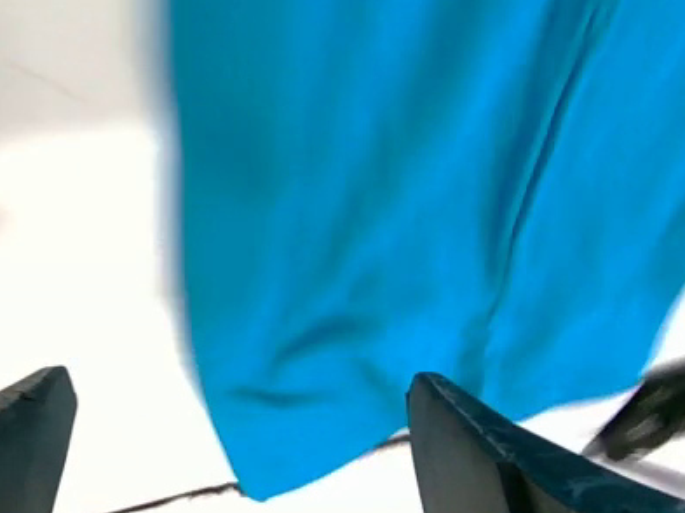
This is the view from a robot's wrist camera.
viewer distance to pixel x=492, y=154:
8.2 inches
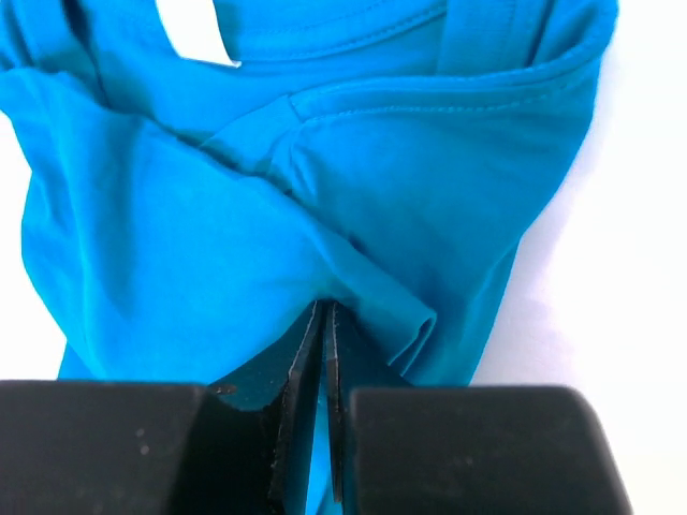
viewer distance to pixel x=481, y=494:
1.1 inches
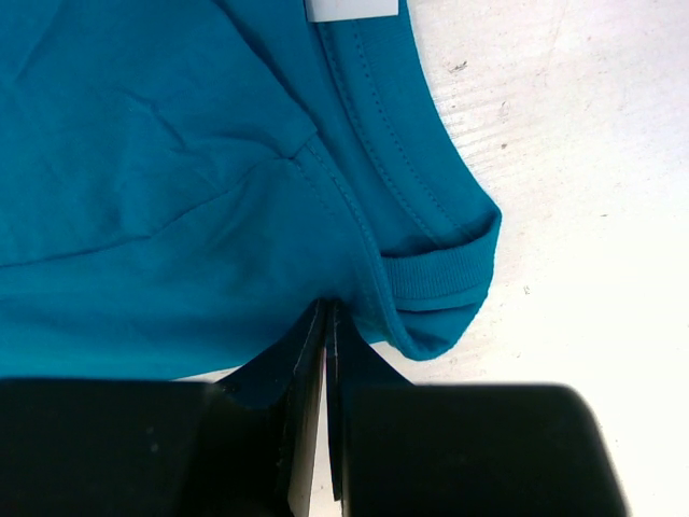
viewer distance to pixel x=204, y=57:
4.2 inches
